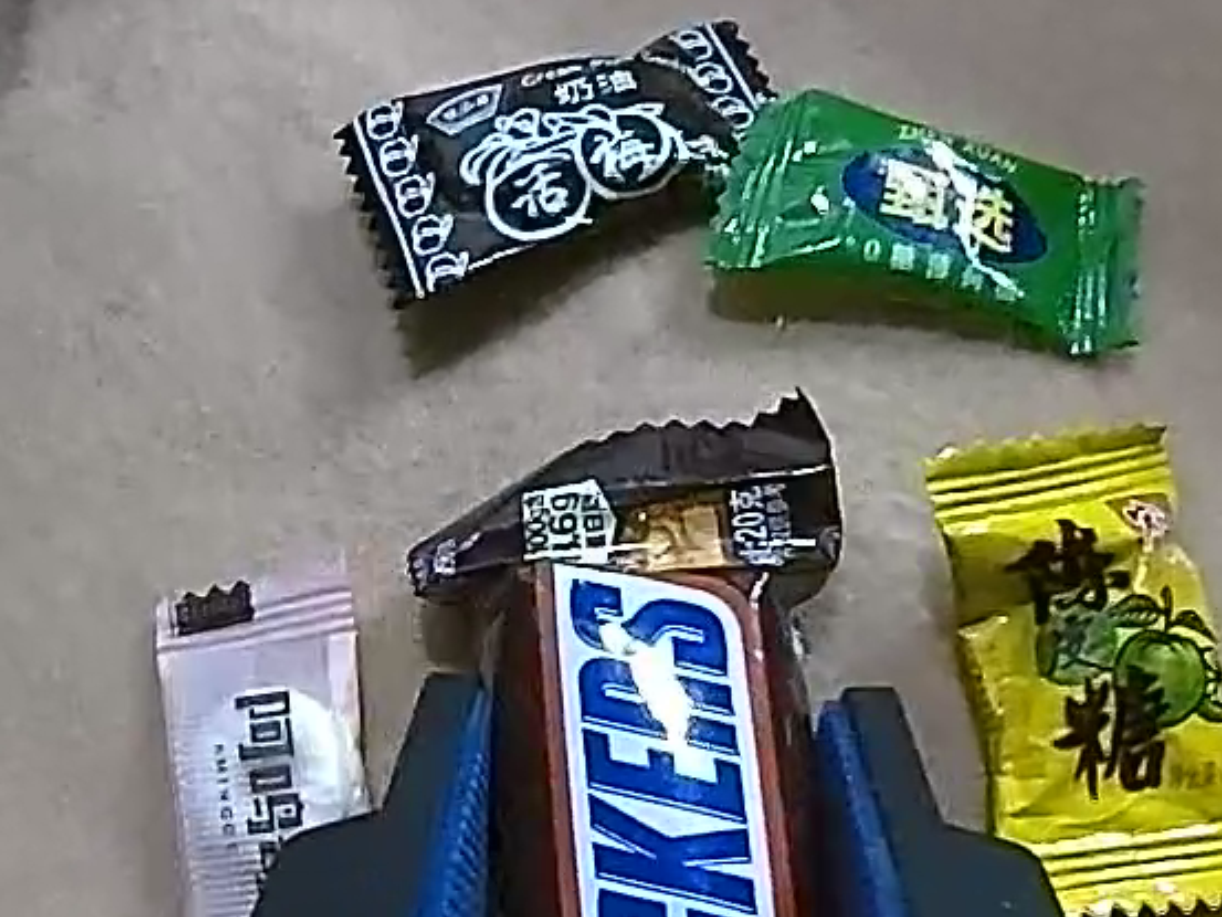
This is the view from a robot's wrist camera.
(1) To land on the black sweet at pixel 560,166, should the pink sachet move up or down on screen?
Solution: up
(2) Which way along the image's horizontal axis does the yellow sweet at pixel 1101,686 need to go to meet the black sweet at pixel 560,166? Reply with left or right.
Solution: left
(3) Image-space vertical direction needed to move the black sweet at pixel 560,166 onto the yellow sweet at pixel 1101,686: up or down?
Solution: down
